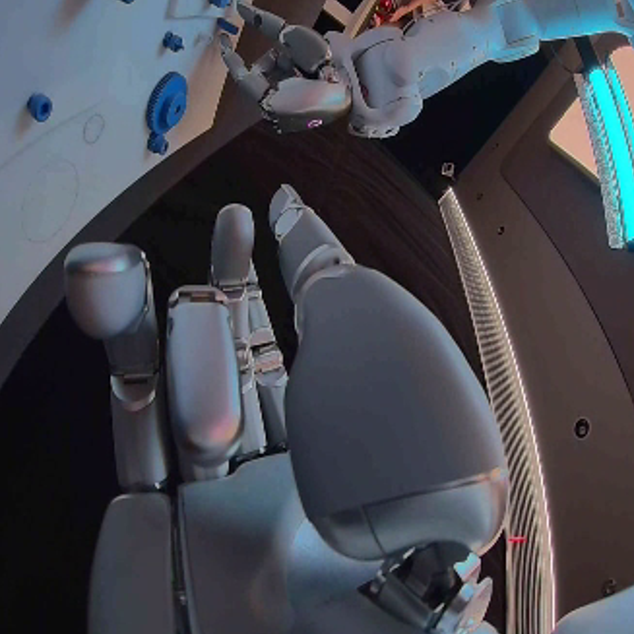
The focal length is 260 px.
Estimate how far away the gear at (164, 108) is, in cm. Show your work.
Actual size: about 6.1 cm
Edge pixels: (152, 133), (181, 75)
Size in the image = sqrt((181 - 152)^2 + (133 - 75)^2) = 65 px
Depth = focal length * actual size / size in the image = 260 * 6.1 / 65 = 24.4 cm
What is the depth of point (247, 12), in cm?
23.6
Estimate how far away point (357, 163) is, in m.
1.83
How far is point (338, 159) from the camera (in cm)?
165.7
